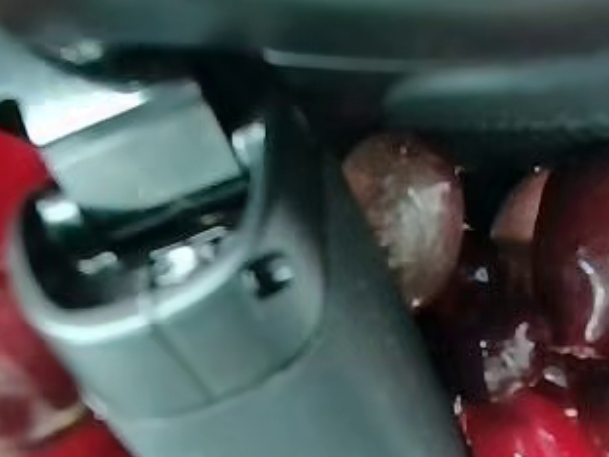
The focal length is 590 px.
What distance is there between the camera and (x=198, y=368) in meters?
0.055

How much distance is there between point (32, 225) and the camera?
6.3cm

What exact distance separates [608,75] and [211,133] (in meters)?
0.036

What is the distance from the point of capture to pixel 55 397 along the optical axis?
0.075 meters

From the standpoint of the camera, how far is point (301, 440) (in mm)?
61

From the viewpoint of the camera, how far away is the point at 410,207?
0.079 m

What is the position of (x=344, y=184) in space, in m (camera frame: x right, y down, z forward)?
(0.005, -0.005, 0.067)

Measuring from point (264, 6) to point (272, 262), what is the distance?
0.020 meters

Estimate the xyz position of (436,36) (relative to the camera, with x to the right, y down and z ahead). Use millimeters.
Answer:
(11, -16, 52)

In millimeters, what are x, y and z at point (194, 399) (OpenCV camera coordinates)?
(-11, 16, 57)

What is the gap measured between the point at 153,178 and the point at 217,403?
0.021 metres

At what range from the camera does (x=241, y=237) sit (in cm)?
5.3

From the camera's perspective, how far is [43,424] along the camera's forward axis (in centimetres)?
7.6

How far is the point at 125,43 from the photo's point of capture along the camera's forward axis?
0.187 feet

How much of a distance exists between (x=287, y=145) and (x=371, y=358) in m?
0.024

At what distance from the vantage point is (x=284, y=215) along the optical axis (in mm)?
55

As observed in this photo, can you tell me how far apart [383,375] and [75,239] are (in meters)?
0.034
